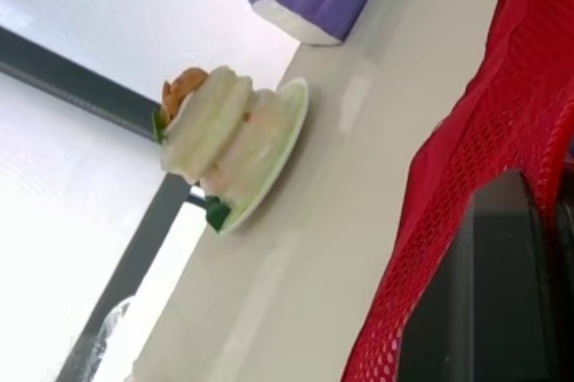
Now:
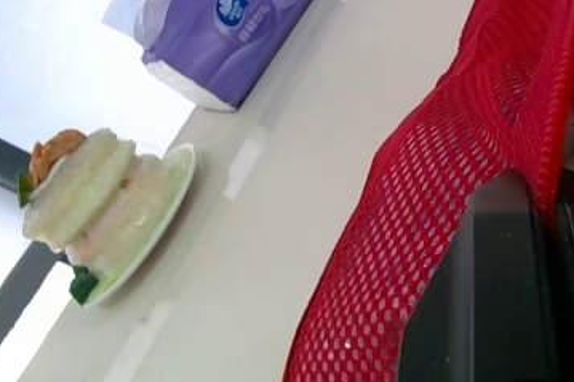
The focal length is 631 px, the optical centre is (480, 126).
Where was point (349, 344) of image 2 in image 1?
hidden
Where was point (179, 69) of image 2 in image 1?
[286, 4]
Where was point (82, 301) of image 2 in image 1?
[218, 228]
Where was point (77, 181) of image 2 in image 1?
[204, 117]
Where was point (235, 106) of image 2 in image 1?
[341, 38]
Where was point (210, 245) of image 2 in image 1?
[332, 172]
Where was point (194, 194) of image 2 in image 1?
[309, 125]
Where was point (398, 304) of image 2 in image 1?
hidden
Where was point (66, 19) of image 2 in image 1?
out of view
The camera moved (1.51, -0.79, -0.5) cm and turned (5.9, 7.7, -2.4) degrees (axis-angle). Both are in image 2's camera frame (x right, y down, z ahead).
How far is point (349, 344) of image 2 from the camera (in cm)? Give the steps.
Match in image 1: hidden, so can't triangulate
Depth by eye ≈ 12.6 cm
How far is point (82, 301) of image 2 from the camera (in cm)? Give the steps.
Match in image 1: (218, 228)
Lens distortion: too large to triangulate
Depth by eye ≈ 37.9 cm
